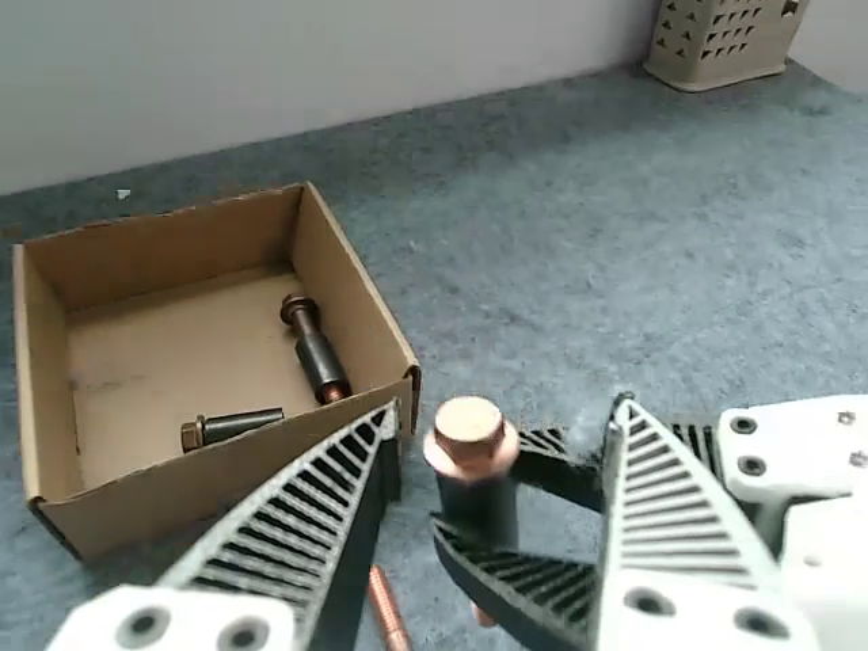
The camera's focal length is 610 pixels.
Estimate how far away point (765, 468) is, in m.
0.120
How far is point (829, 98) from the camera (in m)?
0.591
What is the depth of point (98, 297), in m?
0.338
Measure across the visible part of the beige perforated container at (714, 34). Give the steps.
Actual size ≈ 14.0 cm
Opposite edges: (650, 46), (790, 46)
Apparent size = 790 − 650 = 140 px
